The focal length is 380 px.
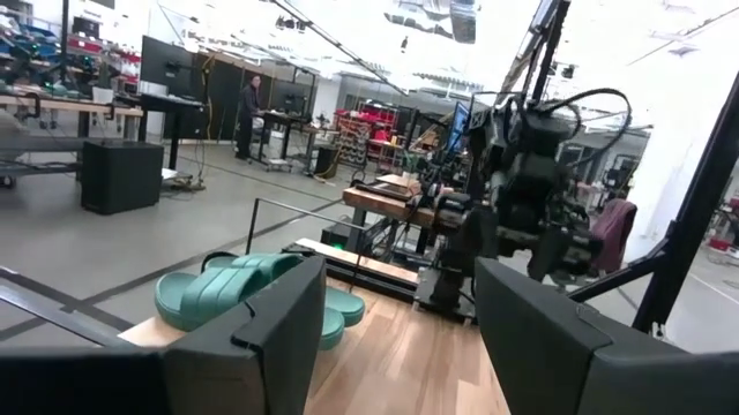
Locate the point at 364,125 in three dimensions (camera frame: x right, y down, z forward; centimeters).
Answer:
(-10.8, -119.5, 523.9)

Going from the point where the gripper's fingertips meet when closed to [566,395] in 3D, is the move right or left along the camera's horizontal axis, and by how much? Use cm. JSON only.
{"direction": "right", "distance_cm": 2.4}

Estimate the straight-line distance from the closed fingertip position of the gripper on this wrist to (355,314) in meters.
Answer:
0.462

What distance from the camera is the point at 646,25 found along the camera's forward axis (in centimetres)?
408.4

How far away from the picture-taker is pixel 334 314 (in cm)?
51.9

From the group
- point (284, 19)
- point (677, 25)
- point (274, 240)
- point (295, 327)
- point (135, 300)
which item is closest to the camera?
point (295, 327)

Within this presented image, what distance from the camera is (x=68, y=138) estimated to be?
3064 millimetres

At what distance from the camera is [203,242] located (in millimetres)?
2920

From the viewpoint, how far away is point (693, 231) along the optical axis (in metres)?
0.615

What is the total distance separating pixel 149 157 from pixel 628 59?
17.047 ft

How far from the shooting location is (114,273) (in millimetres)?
2231

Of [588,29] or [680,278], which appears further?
[588,29]

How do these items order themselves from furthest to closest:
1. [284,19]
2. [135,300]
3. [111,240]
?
[284,19], [111,240], [135,300]

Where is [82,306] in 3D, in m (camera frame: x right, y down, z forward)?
(-1.469, 0.486, 1.876)

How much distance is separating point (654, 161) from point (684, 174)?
1.003 ft

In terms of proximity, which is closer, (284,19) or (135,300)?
(135,300)

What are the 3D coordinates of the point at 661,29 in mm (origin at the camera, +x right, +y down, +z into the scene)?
(3156, -1979, 4037)

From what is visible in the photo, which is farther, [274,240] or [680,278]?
[274,240]

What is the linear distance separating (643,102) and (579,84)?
0.723 metres

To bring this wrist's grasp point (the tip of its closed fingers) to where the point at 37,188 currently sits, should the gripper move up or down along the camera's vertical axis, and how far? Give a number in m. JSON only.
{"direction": "up", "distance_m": 0.211}

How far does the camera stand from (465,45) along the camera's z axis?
4.877 m

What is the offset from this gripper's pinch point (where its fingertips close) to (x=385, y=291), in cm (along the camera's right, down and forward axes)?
(1.8, 15.4, 69.2)

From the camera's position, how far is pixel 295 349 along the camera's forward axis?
76mm

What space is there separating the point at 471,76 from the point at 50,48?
4.494 m

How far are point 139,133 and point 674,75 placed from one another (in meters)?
5.648

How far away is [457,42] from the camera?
15.822ft

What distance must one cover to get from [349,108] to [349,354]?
5192mm
